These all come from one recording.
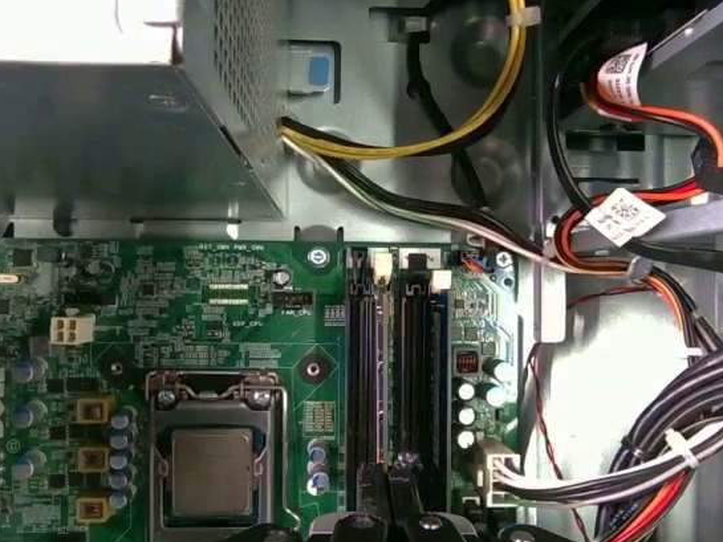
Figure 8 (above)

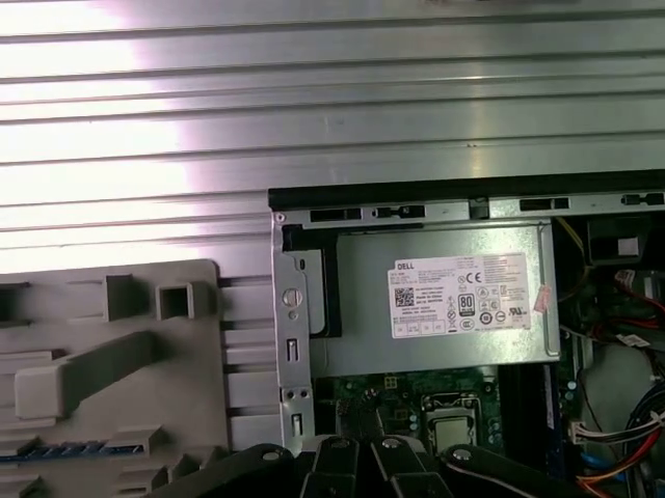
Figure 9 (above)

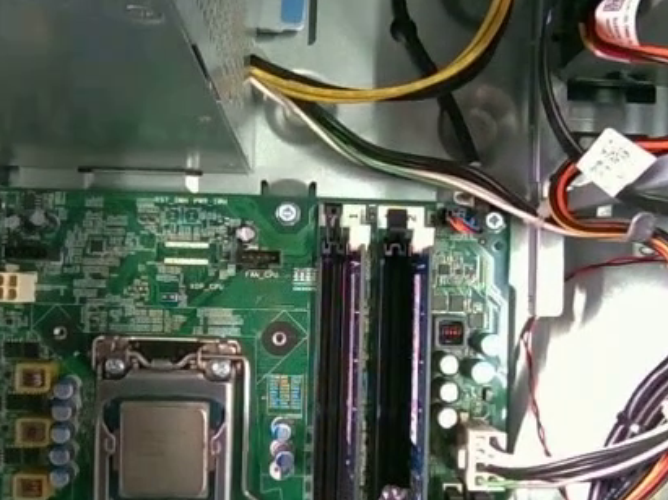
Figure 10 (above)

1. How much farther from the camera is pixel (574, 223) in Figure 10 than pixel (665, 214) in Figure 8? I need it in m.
0.075
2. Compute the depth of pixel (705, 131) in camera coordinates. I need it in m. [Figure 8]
0.139
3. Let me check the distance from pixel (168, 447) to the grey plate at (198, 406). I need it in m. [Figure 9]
0.046
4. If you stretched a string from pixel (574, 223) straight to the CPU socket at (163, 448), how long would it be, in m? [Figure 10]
0.155
